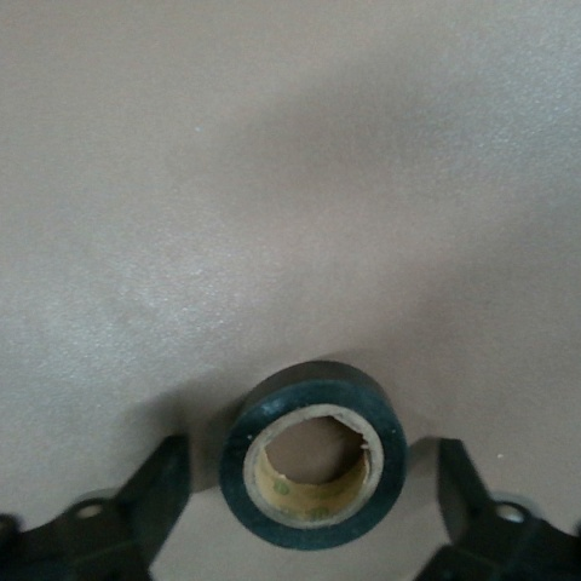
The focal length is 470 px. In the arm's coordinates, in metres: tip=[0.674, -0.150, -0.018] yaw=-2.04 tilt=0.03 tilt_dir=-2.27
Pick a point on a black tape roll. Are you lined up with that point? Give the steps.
Black tape roll: pixel (316, 454)
Where the gripper would land: (313, 473)
Gap right in the picture ≈ 0.001 m
Gap up in the picture ≈ 0.013 m
Picture right, in the arm's axes = (cos(yaw), sin(yaw)) = (cos(-2.04), sin(-2.04)) = (-0.452, -0.892)
Picture up, in the arm's axes = (-sin(yaw), cos(yaw)) = (0.892, -0.452)
Move = gap right * picture right + gap up * picture up = 0.001 * (-0.452, -0.892) + 0.013 * (0.892, -0.452) = (0.011, -0.007) m
Target = tip + move = (0.674, -0.150) + (0.011, -0.007) = (0.685, -0.157) m
Length of the move = sqrt(0.011^2 + (-0.007)^2) = 0.013 m
Lined up (within 0.02 m)? 0.013 < 0.02, so yes
